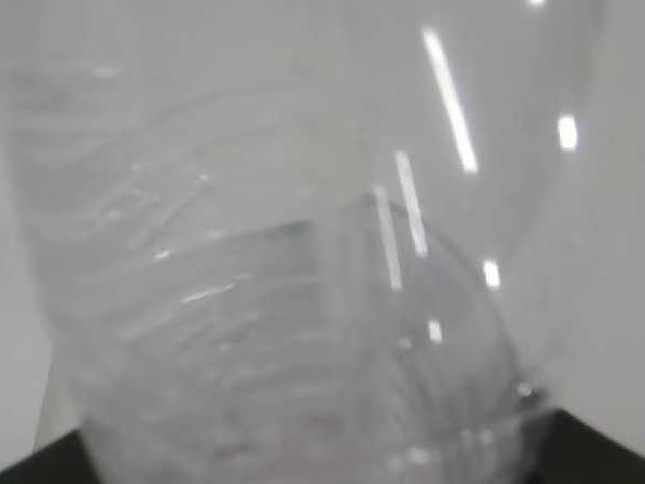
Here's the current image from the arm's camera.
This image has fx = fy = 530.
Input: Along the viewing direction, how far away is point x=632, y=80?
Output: 34.2 cm
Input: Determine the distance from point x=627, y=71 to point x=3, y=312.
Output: 44.3 cm
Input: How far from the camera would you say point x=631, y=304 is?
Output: 32.8 cm
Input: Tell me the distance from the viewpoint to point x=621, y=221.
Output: 33.2 cm
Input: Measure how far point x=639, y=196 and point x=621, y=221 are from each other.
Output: 1.9 cm
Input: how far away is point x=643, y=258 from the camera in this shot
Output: 32.9 cm
